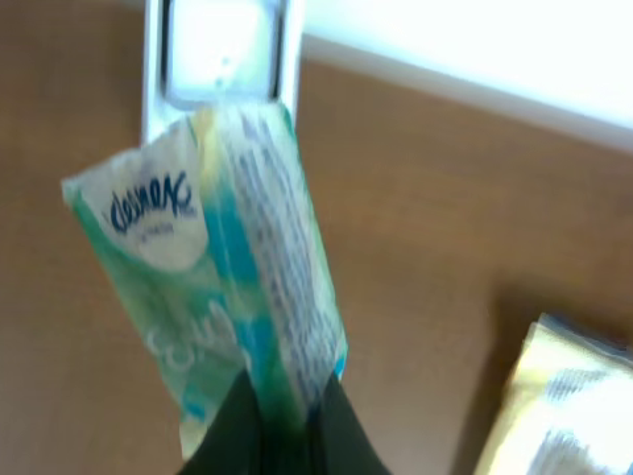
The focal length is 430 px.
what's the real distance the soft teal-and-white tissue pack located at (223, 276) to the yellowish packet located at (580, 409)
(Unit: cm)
It's about 31.1cm.
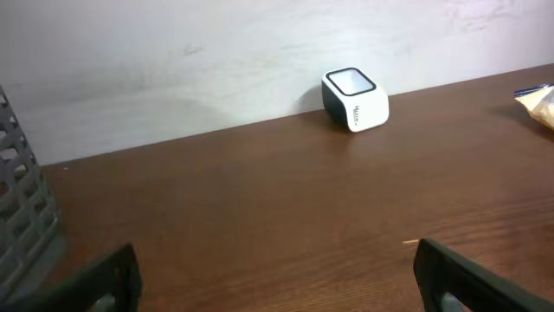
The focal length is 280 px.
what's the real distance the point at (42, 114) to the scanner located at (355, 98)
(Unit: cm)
It's about 62.4cm.
